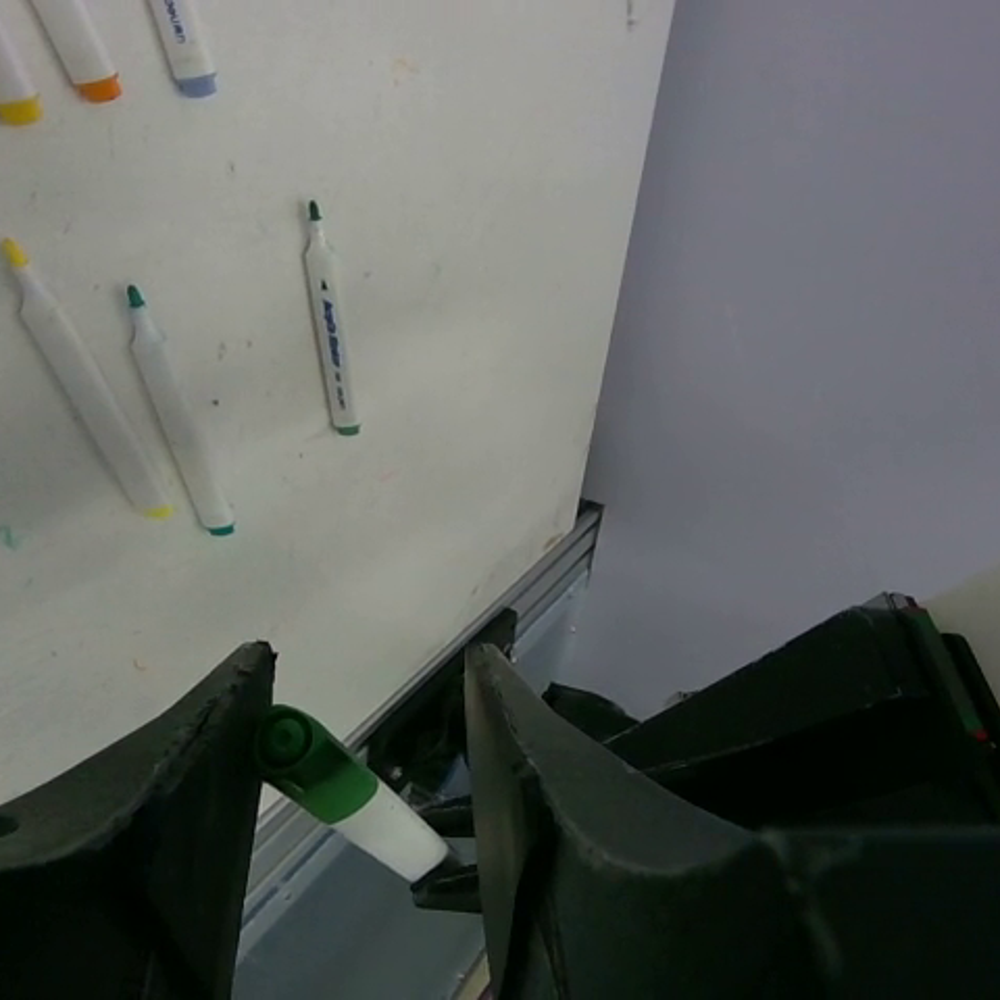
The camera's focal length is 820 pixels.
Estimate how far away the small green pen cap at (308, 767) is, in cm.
13.5
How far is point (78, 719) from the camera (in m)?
0.31
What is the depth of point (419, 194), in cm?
39.0
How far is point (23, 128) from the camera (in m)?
0.22
